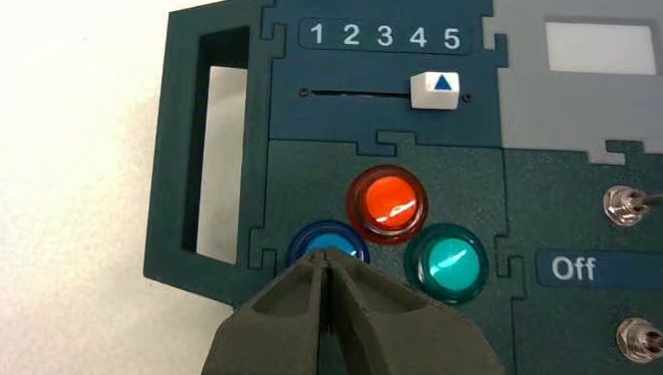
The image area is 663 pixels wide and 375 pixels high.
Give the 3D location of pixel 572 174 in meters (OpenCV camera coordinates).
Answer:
(0.102, -0.006, 0.192)

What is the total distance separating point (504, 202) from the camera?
18.6 cm

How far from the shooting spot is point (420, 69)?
19.5 centimetres

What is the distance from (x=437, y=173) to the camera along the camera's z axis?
0.186 metres

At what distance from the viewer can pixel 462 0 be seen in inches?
8.02

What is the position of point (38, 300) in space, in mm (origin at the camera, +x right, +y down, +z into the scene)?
(-173, 67, 240)

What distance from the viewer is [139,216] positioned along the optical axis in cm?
25.5

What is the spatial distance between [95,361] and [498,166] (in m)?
0.239

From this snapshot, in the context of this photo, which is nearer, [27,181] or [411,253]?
[411,253]

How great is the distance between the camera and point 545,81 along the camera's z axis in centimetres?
20.0

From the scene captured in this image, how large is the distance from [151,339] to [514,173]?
0.698 ft

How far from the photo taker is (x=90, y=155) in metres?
0.259

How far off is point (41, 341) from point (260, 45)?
21.0cm

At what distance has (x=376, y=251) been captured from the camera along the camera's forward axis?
177 millimetres

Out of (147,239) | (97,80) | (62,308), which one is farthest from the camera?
(97,80)

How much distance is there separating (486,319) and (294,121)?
0.112 m

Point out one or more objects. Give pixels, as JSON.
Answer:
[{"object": "blue button", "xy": [325, 238]}]

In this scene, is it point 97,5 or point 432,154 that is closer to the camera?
point 432,154
